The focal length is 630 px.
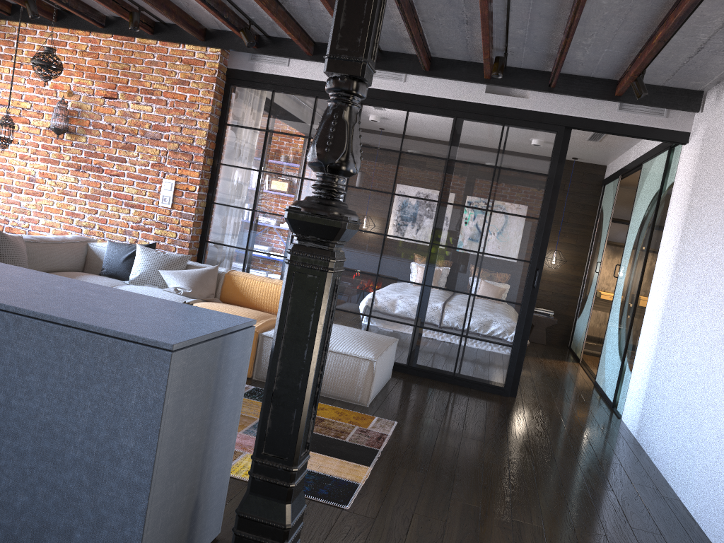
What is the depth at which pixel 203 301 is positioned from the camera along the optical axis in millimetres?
5139

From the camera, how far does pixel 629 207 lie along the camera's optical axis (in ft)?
30.0

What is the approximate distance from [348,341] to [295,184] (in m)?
1.86

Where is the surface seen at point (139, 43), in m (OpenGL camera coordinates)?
(-2.07, 2.17, -5.85)

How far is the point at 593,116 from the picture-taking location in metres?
5.20

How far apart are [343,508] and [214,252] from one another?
146 inches

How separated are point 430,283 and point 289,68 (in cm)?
234

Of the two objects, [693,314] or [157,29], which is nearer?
[693,314]

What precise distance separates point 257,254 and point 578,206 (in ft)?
17.9

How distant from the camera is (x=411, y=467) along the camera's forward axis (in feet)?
11.2

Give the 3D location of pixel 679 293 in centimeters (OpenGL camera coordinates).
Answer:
(228, -13, -452)

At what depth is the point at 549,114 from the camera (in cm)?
528

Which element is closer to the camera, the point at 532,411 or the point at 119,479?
the point at 119,479

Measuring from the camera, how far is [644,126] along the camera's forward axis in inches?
202

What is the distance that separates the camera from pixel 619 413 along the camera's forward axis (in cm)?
562

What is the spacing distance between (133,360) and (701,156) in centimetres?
442

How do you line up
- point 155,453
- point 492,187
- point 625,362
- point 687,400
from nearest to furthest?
1. point 155,453
2. point 687,400
3. point 492,187
4. point 625,362

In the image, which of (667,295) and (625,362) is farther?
(625,362)

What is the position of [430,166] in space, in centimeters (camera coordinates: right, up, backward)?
(60, 96, -553)

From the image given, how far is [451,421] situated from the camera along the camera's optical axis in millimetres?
4433

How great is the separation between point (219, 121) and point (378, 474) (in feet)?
12.9

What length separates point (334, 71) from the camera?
188 cm

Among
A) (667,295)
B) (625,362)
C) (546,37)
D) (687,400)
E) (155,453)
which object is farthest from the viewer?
(625,362)
